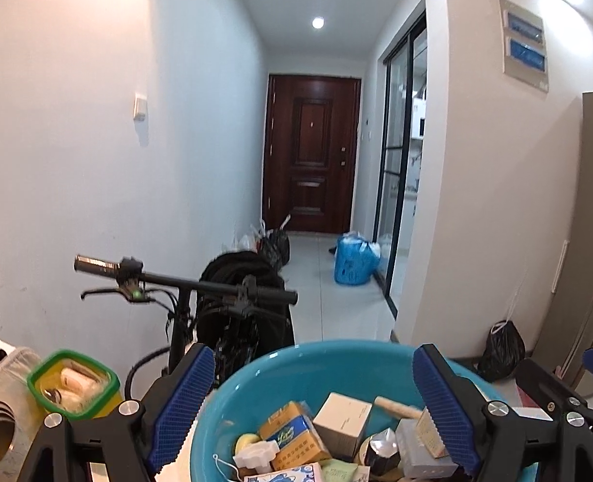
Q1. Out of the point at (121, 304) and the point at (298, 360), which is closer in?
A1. The point at (298, 360)

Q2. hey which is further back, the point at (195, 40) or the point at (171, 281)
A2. The point at (195, 40)

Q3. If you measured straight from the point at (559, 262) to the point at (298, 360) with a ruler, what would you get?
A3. 1.78 m

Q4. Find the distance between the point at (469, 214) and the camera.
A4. 1.23 m

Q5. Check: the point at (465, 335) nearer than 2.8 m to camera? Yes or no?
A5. Yes

